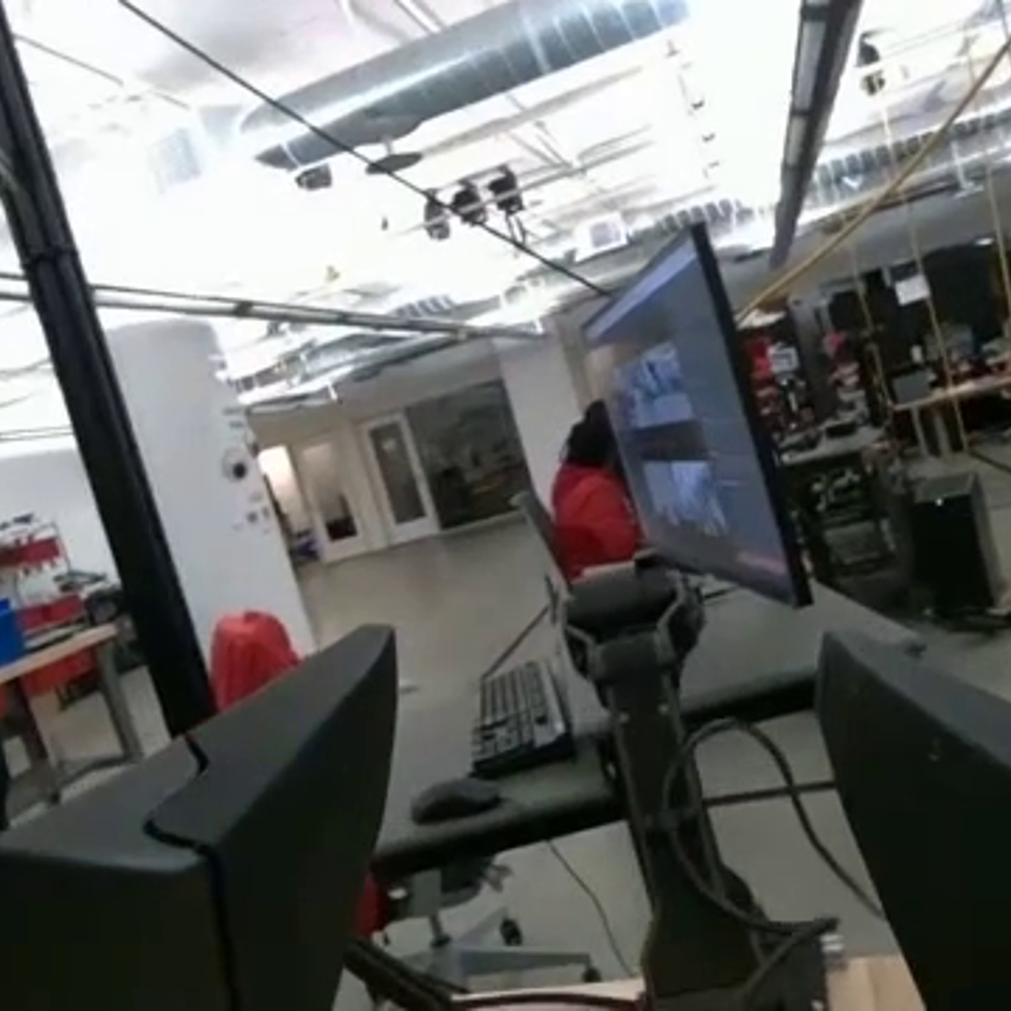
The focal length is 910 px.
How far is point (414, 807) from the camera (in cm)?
120.8
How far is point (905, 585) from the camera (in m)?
4.210
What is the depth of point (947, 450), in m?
5.534
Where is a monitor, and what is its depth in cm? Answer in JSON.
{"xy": [664, 341], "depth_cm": 117.1}
